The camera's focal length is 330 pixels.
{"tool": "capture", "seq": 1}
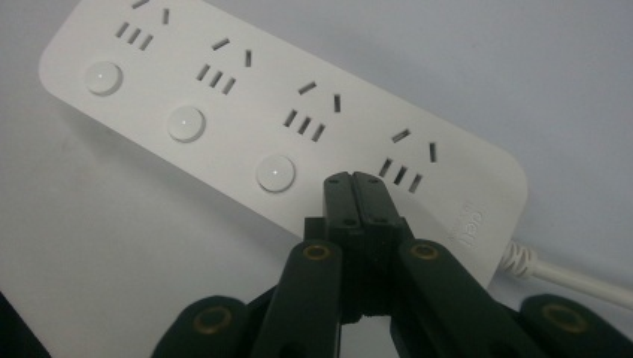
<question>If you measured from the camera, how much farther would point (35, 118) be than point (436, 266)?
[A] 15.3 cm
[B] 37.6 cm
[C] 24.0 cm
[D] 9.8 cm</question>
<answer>[D]</answer>
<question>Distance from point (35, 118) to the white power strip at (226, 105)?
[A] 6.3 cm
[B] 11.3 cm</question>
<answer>[B]</answer>
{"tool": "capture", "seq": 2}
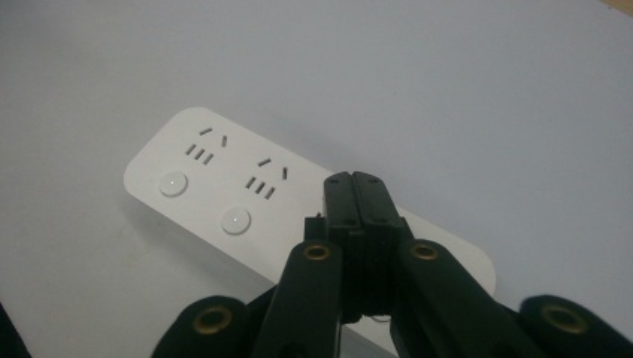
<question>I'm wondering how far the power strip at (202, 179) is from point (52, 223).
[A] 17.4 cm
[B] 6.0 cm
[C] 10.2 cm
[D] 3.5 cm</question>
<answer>[C]</answer>
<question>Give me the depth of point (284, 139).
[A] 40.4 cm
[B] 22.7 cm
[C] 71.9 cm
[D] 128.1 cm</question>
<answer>[B]</answer>
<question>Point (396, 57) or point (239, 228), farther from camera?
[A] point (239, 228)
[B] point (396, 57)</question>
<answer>[B]</answer>
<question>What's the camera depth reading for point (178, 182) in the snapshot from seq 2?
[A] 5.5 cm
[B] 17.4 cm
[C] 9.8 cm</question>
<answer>[B]</answer>
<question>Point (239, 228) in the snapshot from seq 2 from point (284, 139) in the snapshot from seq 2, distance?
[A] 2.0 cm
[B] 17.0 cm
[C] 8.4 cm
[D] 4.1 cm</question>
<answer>[C]</answer>
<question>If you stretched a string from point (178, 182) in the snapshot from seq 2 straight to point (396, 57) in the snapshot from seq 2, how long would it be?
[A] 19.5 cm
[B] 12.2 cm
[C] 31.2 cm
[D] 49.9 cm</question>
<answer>[A]</answer>
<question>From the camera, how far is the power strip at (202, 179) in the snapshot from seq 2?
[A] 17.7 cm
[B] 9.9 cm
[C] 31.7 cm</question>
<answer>[A]</answer>
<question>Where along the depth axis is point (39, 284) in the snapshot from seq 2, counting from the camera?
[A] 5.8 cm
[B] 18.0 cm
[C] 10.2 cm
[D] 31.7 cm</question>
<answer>[B]</answer>
